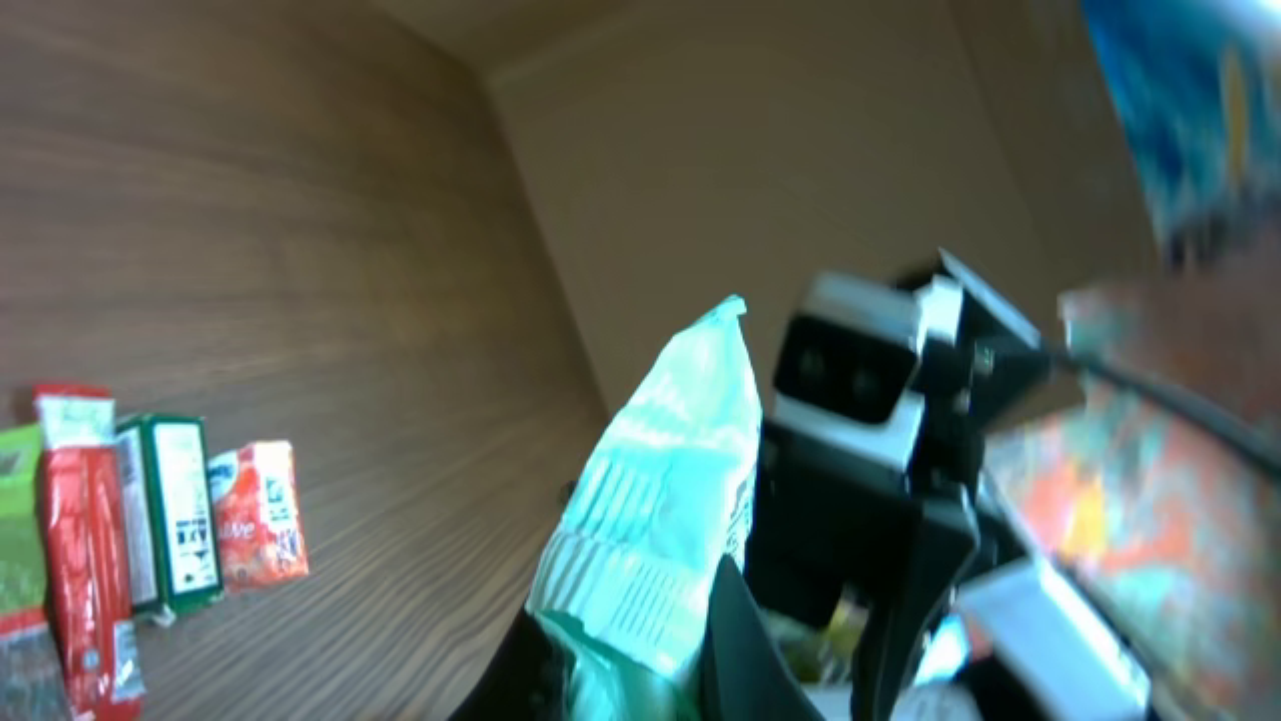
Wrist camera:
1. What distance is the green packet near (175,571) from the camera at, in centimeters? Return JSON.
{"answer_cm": 30.1}
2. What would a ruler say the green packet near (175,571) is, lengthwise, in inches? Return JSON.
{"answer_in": 3.8}
